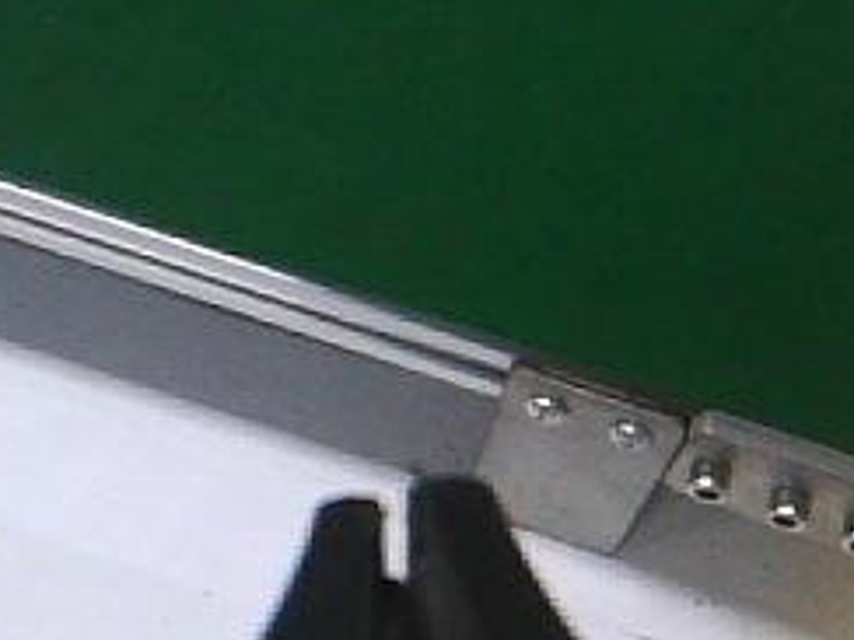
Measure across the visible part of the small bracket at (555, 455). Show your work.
Physical span ≈ 3.2 cm
Opposite edges: (492, 434), (654, 489)
Apparent span = sqrt((654 - 492)^2 + (489 - 434)^2) = 171 px
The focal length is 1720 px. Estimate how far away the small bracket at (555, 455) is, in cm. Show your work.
Depth = focal length * physical span / apparent span = 1720 * 3.2 / 171 = 32.2 cm
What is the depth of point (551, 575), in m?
0.361
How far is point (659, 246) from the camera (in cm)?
32.3
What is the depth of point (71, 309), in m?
0.382
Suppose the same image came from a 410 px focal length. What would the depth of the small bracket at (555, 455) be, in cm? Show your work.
Depth = focal length * physical span / apparent span = 410 * 3.2 / 171 = 7.7 cm
